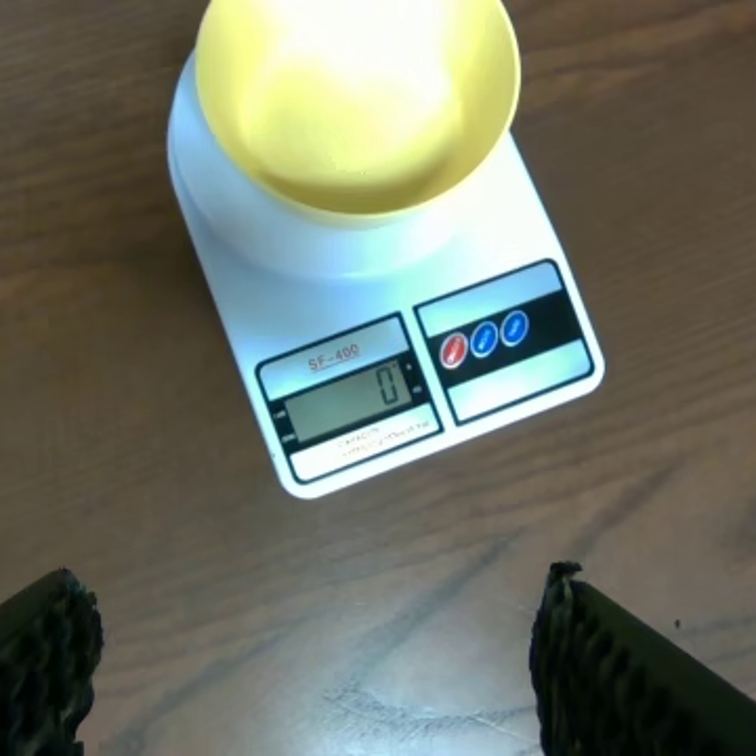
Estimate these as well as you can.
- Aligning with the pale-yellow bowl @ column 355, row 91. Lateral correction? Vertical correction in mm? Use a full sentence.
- Before approaching the pale-yellow bowl @ column 355, row 91, the arm must first move 14 millimeters to the right and 55 millimeters up.
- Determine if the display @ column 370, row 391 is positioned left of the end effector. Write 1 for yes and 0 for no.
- 0
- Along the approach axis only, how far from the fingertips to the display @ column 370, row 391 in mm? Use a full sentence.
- Along where the gripper points, the separation between its tips and the display @ column 370, row 391 is 190 millimeters.
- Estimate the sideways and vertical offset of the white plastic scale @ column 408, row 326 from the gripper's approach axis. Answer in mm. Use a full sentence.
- In the gripper's own frame, pointing the fingers straight at the white plastic scale @ column 408, row 326 calls for a shift of 37 millimeters to the right and 38 millimeters down.
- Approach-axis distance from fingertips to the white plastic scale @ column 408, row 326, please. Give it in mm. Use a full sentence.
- The remaining forward travel before the fingers are even with the white plastic scale @ column 408, row 326 is 205 millimeters.
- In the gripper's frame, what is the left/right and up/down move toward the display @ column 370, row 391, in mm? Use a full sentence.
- In the gripper's own frame, pointing the fingers straight at the display @ column 370, row 391 calls for a shift of 21 millimeters to the right and 62 millimeters down.
